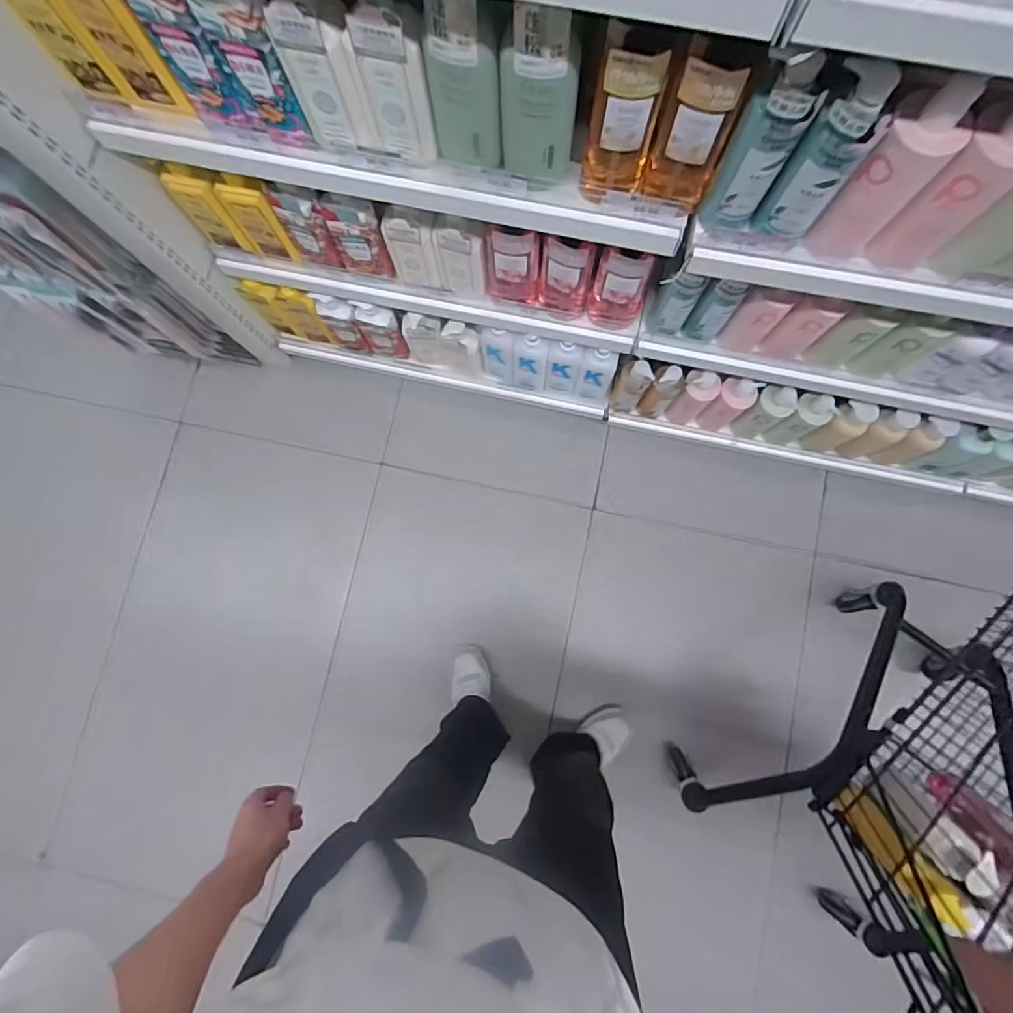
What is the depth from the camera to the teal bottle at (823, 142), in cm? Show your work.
Opposite edges: (884, 60), (780, 242)
Real size across the view ≈ 23.9 cm
Size in the image = √((884 - 780)² + (242 - 60)²) = 210 px
Focal length ≈ 510 px
Depth = focal length × real size / size in the image = 510 × 23.9 / 210 = 58.0 cm
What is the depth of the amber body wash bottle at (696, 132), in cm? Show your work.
Opposite edges: (725, 38), (670, 203)
Real size across the view ≈ 20.8 cm
Size in the image = √((725 - 670)² + (203 - 38)²) = 174 px
Depth = focal length × real size / size in the image = 510 × 20.8 / 174 = 61.0 cm
